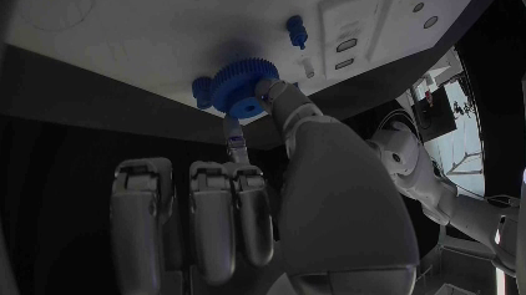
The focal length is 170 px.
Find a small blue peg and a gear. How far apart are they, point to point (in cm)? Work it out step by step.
Small blue peg: at (298, 32), depth ≈ 11.6 cm
Gear: at (238, 82), depth ≈ 12.8 cm
Gap in the image plane ≈ 5.5 cm
Depth gap = 12.8 − 11.6 = 1.2 cm
Distance = √(gap in the image plane² + depth gap²) = √(5.5² + 1.2²) = 5.6 cm
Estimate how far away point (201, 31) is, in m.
0.10
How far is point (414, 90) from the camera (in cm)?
127.0
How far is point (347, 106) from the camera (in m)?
0.43
